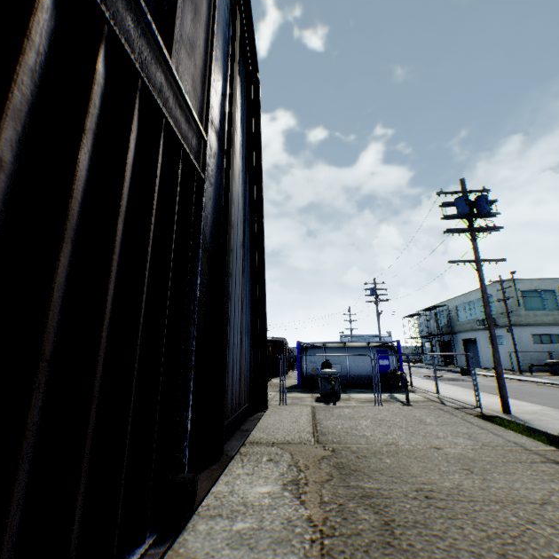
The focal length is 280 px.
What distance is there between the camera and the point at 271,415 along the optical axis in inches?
326

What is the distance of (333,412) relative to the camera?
8701 mm

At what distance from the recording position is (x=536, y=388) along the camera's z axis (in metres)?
19.2

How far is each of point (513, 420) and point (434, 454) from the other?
7077 mm

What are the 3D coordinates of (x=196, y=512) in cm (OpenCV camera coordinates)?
(-96, 269, 330)

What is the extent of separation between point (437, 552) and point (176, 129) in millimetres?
5144

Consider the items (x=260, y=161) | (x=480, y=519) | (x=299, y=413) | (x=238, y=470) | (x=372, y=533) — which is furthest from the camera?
(x=260, y=161)

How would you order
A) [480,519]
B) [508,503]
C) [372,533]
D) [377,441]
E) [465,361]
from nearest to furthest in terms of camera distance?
[372,533], [480,519], [508,503], [377,441], [465,361]

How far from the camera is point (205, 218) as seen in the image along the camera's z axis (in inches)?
195

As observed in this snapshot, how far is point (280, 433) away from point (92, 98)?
6674 mm

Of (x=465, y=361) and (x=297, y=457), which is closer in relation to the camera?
(x=297, y=457)

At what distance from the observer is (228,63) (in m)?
6.91

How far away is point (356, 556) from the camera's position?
2561mm

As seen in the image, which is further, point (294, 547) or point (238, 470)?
point (238, 470)

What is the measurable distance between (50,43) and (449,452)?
289 inches

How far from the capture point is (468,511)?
3.26m

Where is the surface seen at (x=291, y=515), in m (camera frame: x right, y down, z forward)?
(0.13, 2.66, 3.21)

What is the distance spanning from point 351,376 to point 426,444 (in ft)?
44.9

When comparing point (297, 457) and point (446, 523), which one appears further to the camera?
point (297, 457)

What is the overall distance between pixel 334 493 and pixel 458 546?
4.67ft

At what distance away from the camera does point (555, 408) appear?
12.4m

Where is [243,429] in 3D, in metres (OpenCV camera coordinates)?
(-0.85, 3.52, 6.71)

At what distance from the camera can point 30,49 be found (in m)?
1.64
